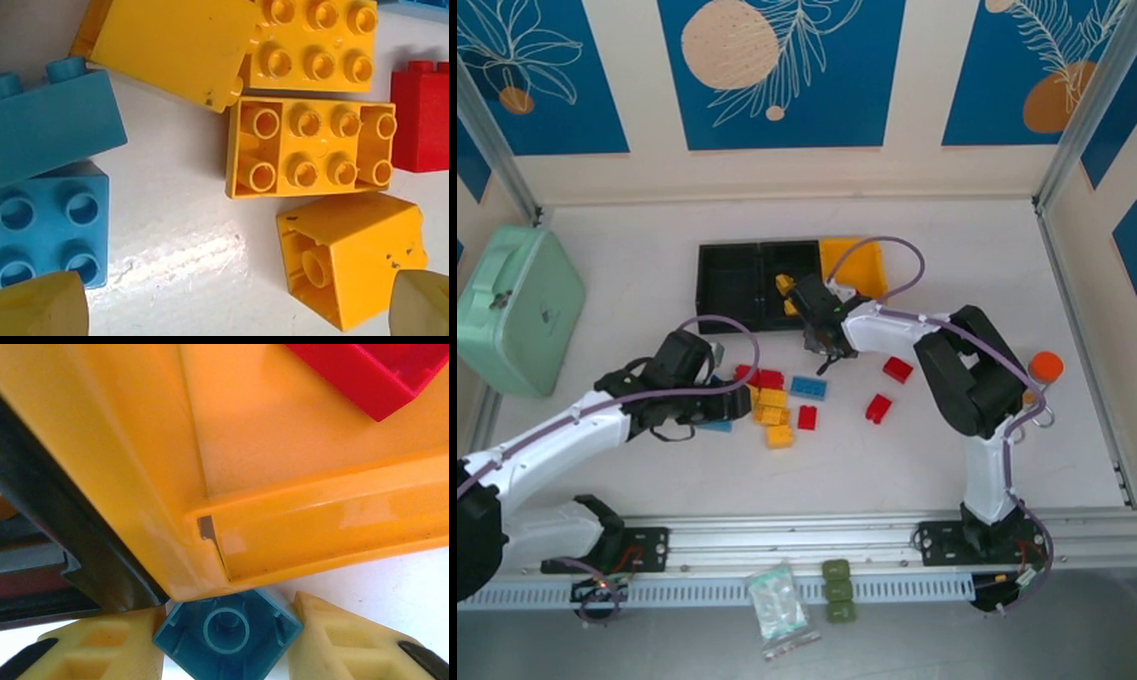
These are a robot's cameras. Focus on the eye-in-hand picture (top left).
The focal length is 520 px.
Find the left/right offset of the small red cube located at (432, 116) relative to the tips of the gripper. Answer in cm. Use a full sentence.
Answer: The left/right displacement of the small red cube located at (432, 116) relative to the tool tip is 7.5 cm to the right.
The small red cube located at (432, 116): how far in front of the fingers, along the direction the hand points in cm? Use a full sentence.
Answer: The approach depth from the fingertips to the small red cube located at (432, 116) is about 10.9 cm.
